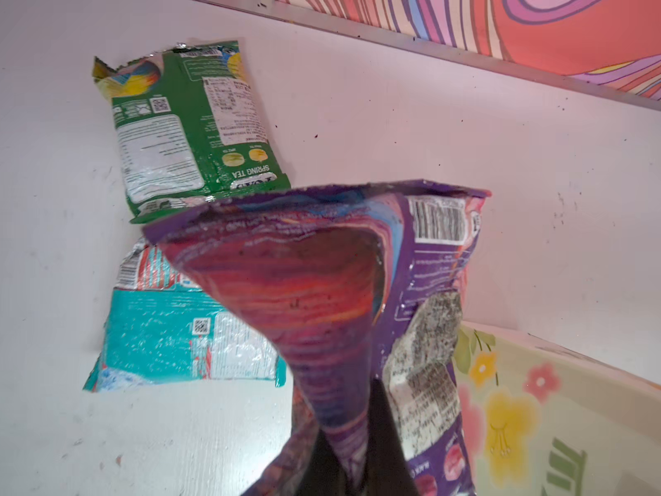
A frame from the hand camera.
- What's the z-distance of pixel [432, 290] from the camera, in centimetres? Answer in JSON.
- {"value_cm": 11.1}
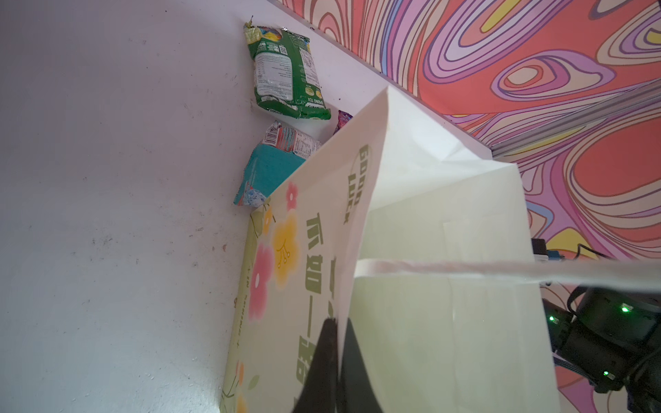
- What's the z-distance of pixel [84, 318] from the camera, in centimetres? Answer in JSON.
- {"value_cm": 21.2}
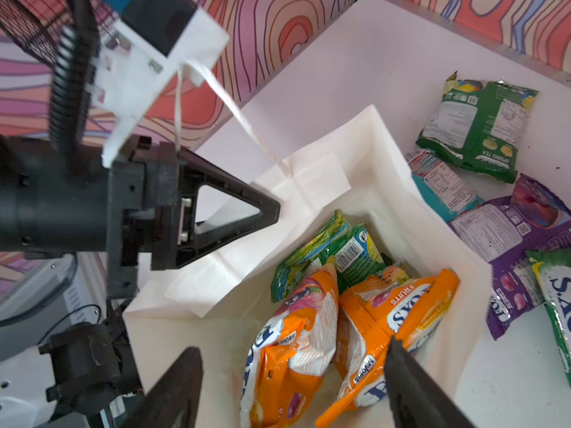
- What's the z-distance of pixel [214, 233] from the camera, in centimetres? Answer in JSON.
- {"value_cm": 19.8}
